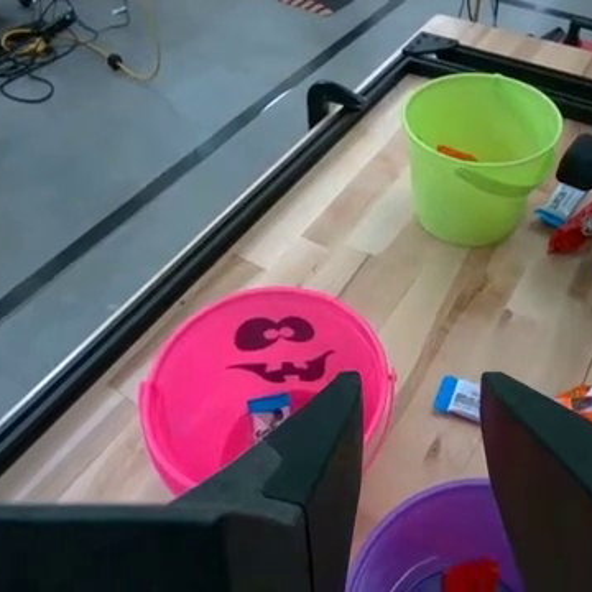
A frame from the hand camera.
Distance from the end of the fingers to the pink cup at (268,342), please.
A. 20.4 cm
B. 30.0 cm
C. 13.9 cm
D. 44.1 cm
Answer: B
Lateral shift needed to align the end effector with the purple cup at (441,531)?
A. 2.8 cm right
B. 2.8 cm left
Answer: A
By how much should the gripper move forward to bring its tips level with the purple cup at (441,531)?
A. 62.1 cm
B. 127.7 cm
C. 14.7 cm
D. 30.2 cm
Answer: C
